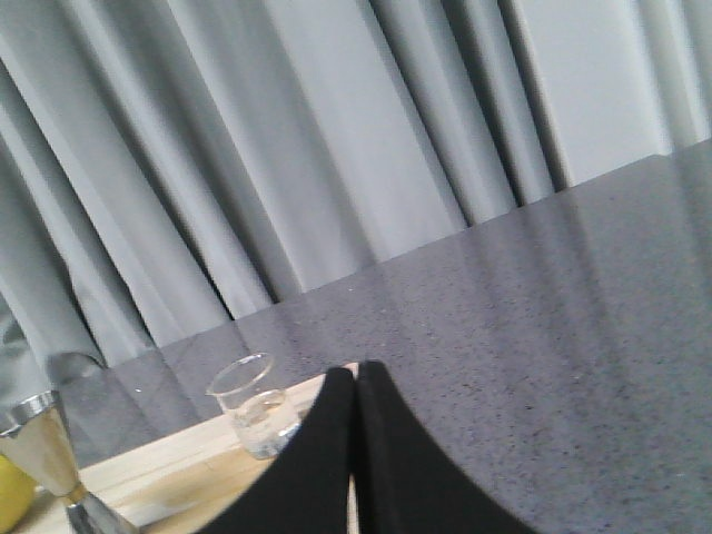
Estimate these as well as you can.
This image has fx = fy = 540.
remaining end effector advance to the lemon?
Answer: 248 millimeters
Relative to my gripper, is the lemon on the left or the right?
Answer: left
